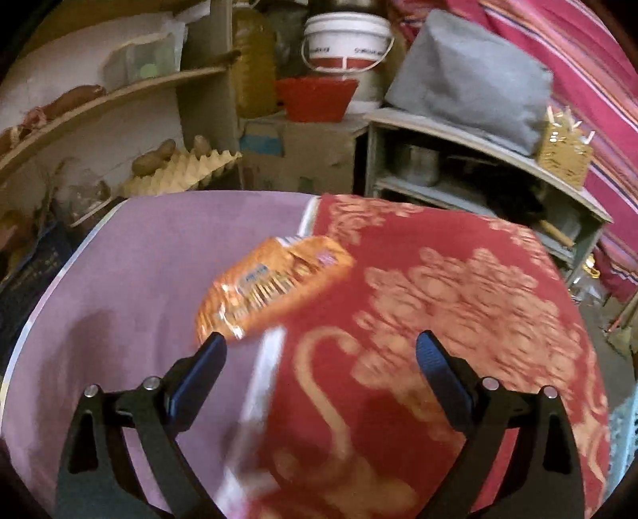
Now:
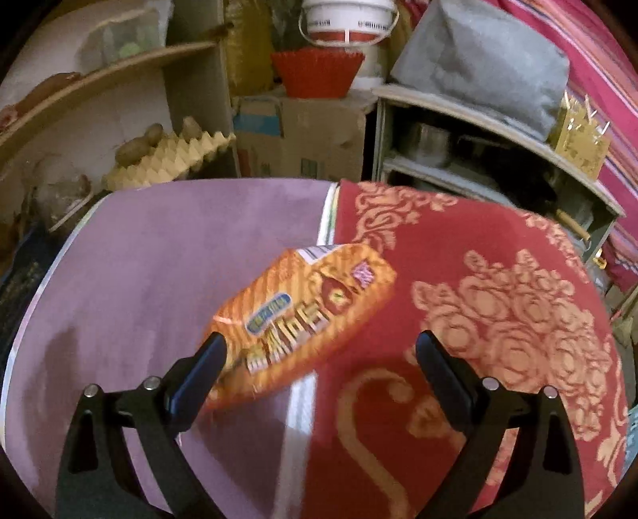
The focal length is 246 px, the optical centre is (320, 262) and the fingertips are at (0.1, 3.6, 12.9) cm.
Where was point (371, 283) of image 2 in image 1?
[331, 265]
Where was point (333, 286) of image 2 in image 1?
[301, 263]
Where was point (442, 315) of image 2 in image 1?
[391, 293]
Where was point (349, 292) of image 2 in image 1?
[313, 269]
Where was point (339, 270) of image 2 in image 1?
[306, 253]
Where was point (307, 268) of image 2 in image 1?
[282, 249]
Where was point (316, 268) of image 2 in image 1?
[289, 250]
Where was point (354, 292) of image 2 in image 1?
[317, 269]
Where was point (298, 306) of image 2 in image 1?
[273, 275]
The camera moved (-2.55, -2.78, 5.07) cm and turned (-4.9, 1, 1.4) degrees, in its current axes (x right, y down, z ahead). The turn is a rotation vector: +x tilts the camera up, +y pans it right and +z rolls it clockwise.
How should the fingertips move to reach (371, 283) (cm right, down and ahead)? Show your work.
Same point in image 1: (331, 265)
Lens distortion: small
Without the rotation = (331, 265) rotated by (4.9, -1, -1.4) degrees = (327, 244)
Shift in x = 327 - 371 = -44 px
Pixels from centre = 327 - 320 = 7 px
Depth = (focal length · move right - pixels from centre · move ahead) / shift = (246 · (-2.55) - 7 · 5.07) / (-44) = (-627.3 - 35.49) / (-44) = -662.79 / (-44) = 15.1 cm
Right of the camera = (x - centre x) · depth / focal length = (371 - 320) · 15.1 / 246 = 3.1 cm
Down from the camera = (y - centre y) · depth / focal length = (283 - 262) · 15.1 / 246 = 1.3 cm
Offset = (right, down, depth) - fingertips = (3.1, 1.3, 15.1) - (0.1, 3.6, 12.9) = (3.0, -2.3, 2.2) cm
Between the fingers? no
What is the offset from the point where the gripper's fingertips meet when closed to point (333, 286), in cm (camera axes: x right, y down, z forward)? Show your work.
Same point in image 1: (301, 263)
Lens distortion: small
Without the rotation = (301, 263) rotated by (4.9, -1, -1.4) degrees = (296, 242)
Shift in y = 242 - 286 = -44 px
Pixels from centre = 242 - 262 = -20 px
Depth = (focal length · move down - pixels from centre · move ahead) / shift = (246 · (-2.78) - (-20) · 5.07) / (-44) = (-683.88 - (-101.4)) / (-44) = -582.48 / (-44) = 13.2 cm
Right of the camera = (x - centre x) · depth / focal length = (333 - 320) · 13.2 / 246 = 0.7 cm
Down from the camera = (y - centre y) · depth / focal length = (286 - 262) · 13.2 / 246 = 1.3 cm
Offset = (right, down, depth) - fingertips = (0.7, 1.3, 13.2) - (0.1, 3.6, 12.9) = (0.6, -2.3, 0.3) cm
Between the fingers? no
